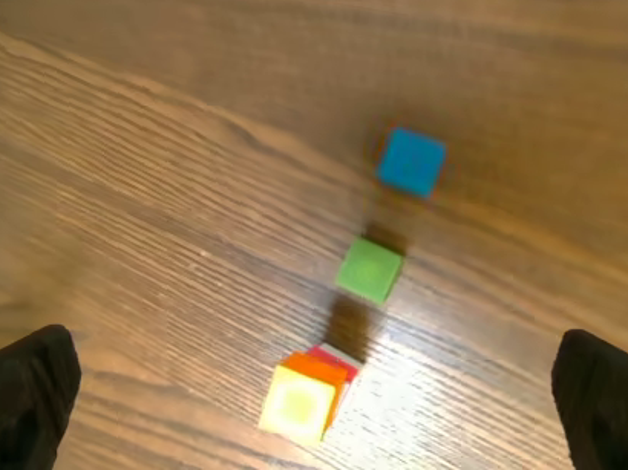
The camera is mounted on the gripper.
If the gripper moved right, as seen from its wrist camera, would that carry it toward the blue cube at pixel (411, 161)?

yes

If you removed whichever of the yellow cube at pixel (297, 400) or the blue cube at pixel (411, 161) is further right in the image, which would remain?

the yellow cube

